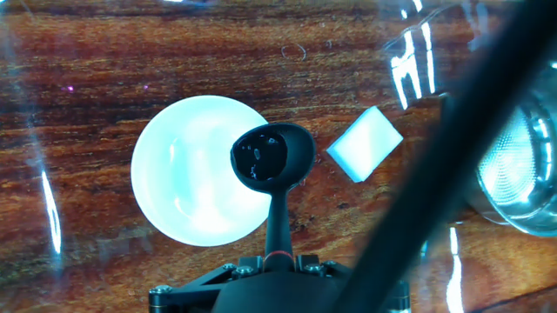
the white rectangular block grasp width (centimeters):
7
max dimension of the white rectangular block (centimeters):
11
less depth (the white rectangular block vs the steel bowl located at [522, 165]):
white rectangular block
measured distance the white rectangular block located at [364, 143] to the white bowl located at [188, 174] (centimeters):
27
